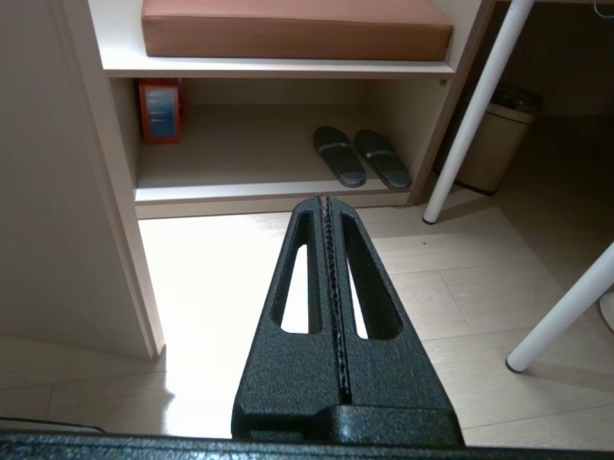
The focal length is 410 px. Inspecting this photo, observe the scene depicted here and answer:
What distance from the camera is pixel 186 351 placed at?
2.832 ft

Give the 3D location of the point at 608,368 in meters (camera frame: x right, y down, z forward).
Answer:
(0.681, 0.315, 0.968)

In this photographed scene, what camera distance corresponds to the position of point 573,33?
5.222 feet

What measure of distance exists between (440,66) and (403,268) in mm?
507

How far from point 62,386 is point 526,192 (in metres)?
1.412

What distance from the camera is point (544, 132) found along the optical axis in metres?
1.680

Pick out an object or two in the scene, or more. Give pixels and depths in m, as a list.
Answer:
- bin [493, 147]: 1.282 m

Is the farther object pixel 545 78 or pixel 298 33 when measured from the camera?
pixel 545 78

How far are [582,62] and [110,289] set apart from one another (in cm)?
190.9

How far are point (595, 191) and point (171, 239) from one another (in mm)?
1386

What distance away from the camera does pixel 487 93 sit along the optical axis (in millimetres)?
972

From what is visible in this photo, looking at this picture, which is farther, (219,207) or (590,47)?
(590,47)

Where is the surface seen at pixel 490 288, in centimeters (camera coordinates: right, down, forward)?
(47.1, 15.1, 109.0)

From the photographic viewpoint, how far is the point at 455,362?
931mm

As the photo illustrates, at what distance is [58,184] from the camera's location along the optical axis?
1.689ft

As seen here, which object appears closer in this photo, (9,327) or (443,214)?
(9,327)

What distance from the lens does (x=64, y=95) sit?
0.428 metres

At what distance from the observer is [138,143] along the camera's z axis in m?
1.161
